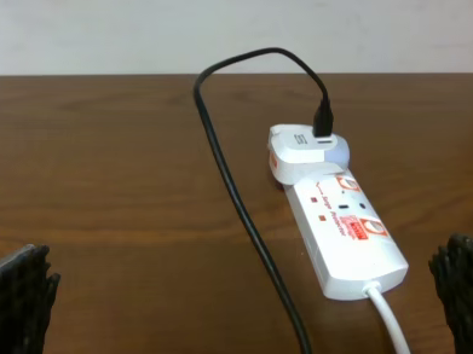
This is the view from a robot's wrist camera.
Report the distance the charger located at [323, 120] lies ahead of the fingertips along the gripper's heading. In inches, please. ~10.2 in
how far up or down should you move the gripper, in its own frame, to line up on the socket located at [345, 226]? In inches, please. Down: 4.8 in
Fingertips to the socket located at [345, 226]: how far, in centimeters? ~23.3 cm
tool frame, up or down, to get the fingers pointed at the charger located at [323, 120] Down
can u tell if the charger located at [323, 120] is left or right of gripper Right
